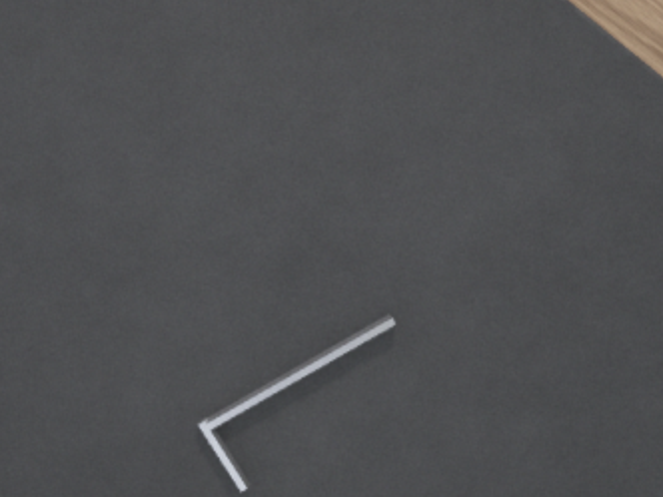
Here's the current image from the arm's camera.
<question>I'd like the distance from the camera to the hex key near column 278, row 386. Measure in millimeters. Just the number.</question>
<answer>321</answer>
<question>How much distance lies between the hex key near column 278, row 386 and the spot at pixel column 54, row 462, point to point? Measure in millimeters. Just the number.</question>
<answer>88</answer>
<question>If I drew a straight line from the spot at pixel column 546, row 254 to the spot at pixel column 520, row 318, how long would it be? Measure in millimeters. Just the number.</question>
<answer>24</answer>
<question>What's the as-the-crow-flies distance from the spot at pixel column 64, row 6 to the spot at pixel column 304, row 224? Measure in millimeters. Just the number.</question>
<answer>107</answer>
